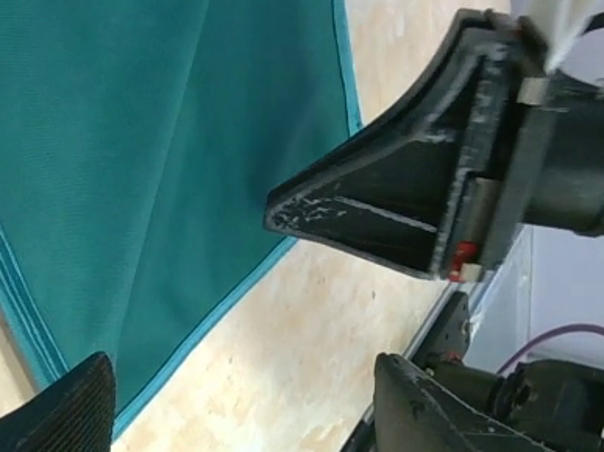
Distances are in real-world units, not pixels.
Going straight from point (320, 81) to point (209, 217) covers 10.7 centimeters.
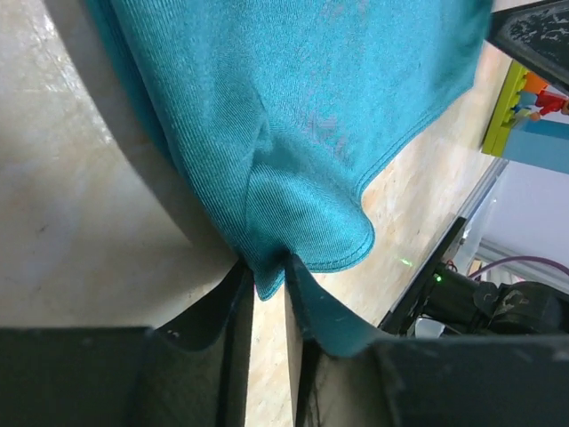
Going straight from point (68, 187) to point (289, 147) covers 7.4 centimeters.
